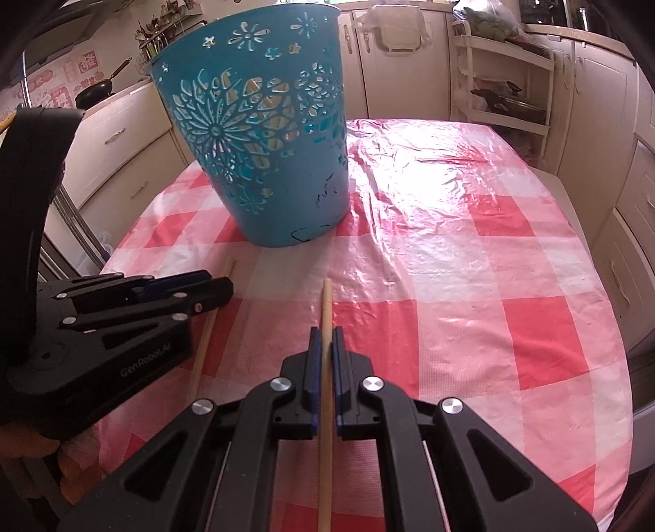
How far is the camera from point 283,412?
0.07m

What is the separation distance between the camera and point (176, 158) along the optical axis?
1203 millimetres

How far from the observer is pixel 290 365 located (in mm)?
92

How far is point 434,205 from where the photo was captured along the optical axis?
18.9 cm

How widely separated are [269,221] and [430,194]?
13.7 cm

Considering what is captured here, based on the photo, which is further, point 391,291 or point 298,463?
point 391,291

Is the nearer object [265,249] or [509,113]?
[265,249]

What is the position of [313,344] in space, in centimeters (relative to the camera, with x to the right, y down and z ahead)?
(-0.6, 3.0, 10.5)

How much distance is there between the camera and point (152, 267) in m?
0.20

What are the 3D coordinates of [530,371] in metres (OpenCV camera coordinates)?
(0.106, 0.051, 0.092)

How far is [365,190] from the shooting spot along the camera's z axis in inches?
8.53

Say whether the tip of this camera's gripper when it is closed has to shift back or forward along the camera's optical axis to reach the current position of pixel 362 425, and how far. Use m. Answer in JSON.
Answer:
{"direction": "back", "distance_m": 0.064}

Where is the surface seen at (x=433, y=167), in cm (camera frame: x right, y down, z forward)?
(11.0, -11.1, 22.8)

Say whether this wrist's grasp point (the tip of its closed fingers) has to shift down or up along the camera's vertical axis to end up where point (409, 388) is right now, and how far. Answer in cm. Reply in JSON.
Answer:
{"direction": "down", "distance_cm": 1.8}

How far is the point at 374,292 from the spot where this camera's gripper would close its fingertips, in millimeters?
41

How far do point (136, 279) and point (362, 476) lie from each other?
0.17m

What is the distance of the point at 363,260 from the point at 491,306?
0.09m

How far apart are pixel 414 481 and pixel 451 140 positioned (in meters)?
0.35

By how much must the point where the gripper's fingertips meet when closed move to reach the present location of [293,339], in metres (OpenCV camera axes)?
(-0.020, 0.000, 0.006)

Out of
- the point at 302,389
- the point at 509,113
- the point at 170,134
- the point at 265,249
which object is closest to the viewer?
the point at 302,389

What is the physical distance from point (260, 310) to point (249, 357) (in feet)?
0.10

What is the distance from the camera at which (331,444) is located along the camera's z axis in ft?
0.30

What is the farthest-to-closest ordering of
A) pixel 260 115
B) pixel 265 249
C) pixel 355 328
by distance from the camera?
pixel 265 249 > pixel 355 328 > pixel 260 115

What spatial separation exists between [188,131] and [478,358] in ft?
0.67

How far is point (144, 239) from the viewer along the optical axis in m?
0.24

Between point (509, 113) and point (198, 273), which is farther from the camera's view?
point (509, 113)

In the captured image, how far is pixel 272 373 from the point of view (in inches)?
4.87
